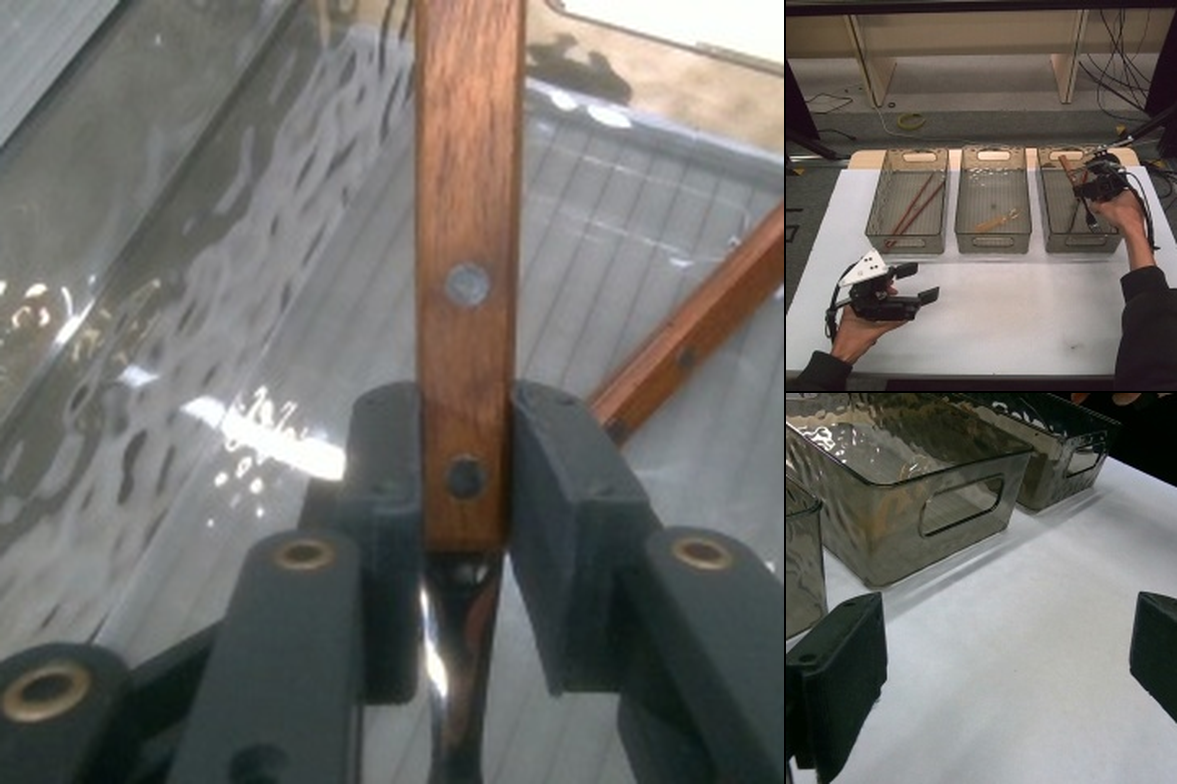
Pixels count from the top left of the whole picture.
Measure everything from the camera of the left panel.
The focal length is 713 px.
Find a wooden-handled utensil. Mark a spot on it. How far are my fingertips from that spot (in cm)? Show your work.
Where the fingertips would meet: at (457, 433), depth: about 11.2 cm
Wooden-handled utensil: at (468, 246), depth: about 8.2 cm
Ahead = object depth - fingertip depth = 8.2 - 11.2 = -3.0 cm
Right of the fingertips: about -0.1 cm
Down from the fingertips: about -2.3 cm
Total distance = sqrt(ahead^2 + right^2 + down^2) = sqrt((-3.0)^2 + (-0.1)^2 + (-2.3)^2) = 3.8 cm
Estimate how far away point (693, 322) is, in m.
0.19
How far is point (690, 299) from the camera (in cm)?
19.1
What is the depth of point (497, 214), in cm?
8.1
